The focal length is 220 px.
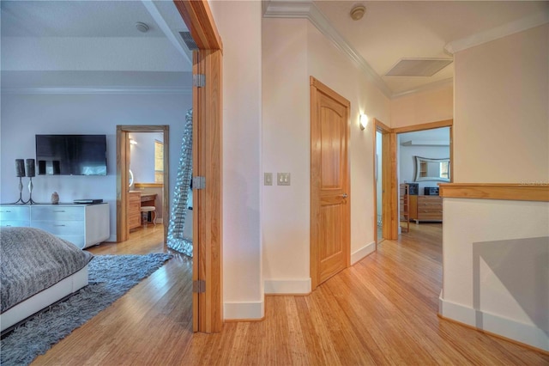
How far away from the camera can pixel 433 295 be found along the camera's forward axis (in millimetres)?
2020

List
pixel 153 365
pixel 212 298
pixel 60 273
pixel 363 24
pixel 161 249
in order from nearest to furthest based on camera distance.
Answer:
pixel 153 365, pixel 212 298, pixel 60 273, pixel 363 24, pixel 161 249

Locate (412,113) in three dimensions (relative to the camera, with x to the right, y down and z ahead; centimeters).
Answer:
(241, -121, 388)

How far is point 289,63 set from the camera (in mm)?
2119

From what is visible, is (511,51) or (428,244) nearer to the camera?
(511,51)

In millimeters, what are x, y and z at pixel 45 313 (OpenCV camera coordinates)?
(-1773, 1008, 1715)

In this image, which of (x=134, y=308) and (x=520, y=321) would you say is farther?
(x=134, y=308)

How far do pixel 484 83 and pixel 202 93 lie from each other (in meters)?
3.15

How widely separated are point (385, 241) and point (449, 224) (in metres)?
2.50

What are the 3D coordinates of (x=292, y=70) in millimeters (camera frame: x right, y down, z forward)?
(177, -1072, 2117)

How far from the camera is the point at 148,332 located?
155 cm

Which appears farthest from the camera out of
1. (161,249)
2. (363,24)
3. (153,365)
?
(161,249)

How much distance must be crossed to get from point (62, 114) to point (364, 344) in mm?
5396

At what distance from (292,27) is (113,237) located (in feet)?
13.9

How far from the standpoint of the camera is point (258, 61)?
1650mm

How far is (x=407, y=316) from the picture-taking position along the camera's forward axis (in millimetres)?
1711

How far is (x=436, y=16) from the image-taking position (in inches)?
89.4

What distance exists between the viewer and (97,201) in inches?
144

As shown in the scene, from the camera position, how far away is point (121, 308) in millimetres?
1836

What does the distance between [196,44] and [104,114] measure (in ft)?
11.2

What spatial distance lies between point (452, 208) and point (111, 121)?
4.89 m

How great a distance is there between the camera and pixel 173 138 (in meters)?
3.89

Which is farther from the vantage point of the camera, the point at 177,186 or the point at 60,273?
the point at 177,186
